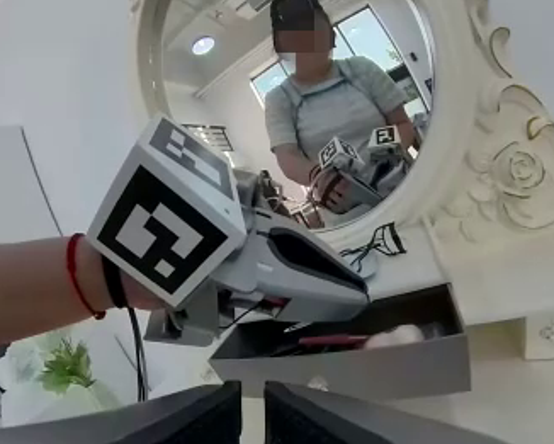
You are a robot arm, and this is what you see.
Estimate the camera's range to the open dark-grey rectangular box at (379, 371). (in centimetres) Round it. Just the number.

17

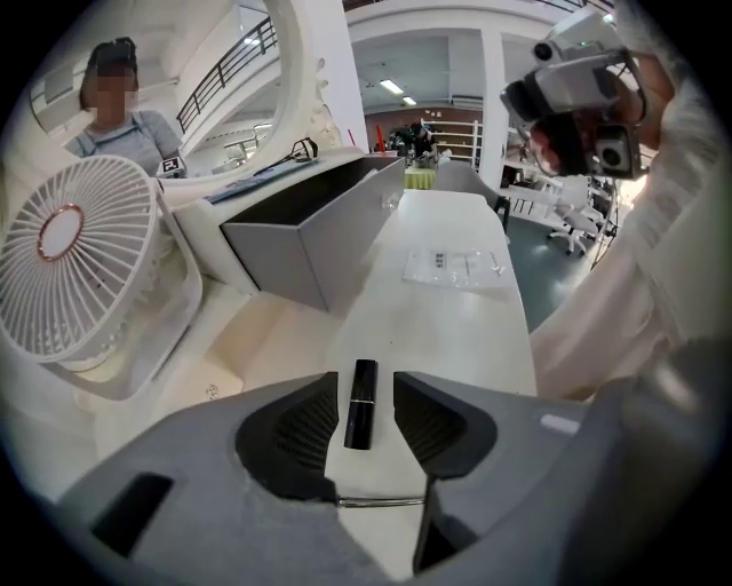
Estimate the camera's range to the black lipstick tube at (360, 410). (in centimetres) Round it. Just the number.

13

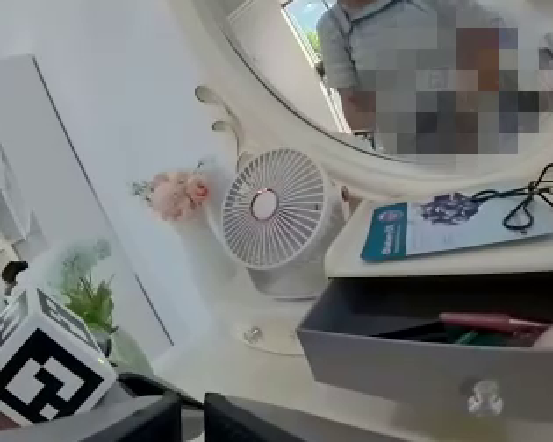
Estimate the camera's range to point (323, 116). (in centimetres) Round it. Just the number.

37

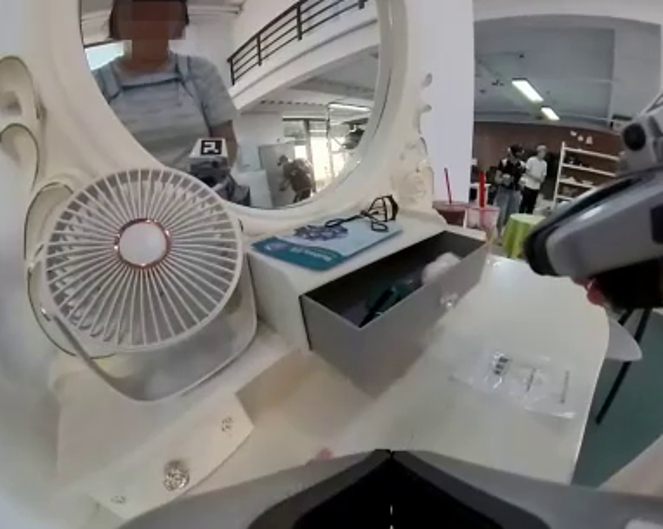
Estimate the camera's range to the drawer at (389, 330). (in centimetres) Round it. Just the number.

19

